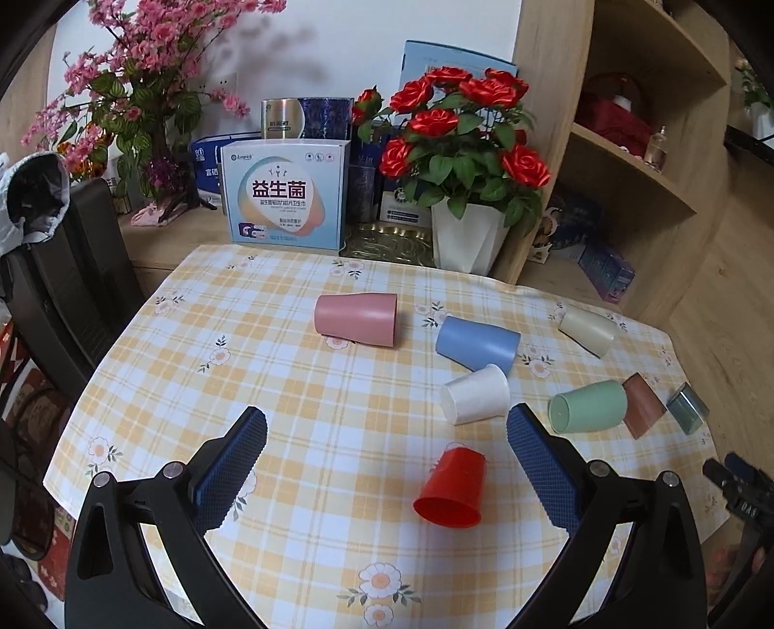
Operator: Would the blue cup near 471,343 have a smaller row number than the flower vase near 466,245 in an image array where row 0 is the top?
a. no b. yes
Robot: a
Operator: Moving your eyes downward from the top of the picture, which do you hit first: the flower vase or the blue cup near 471,343?
a. the flower vase b. the blue cup
Robot: a
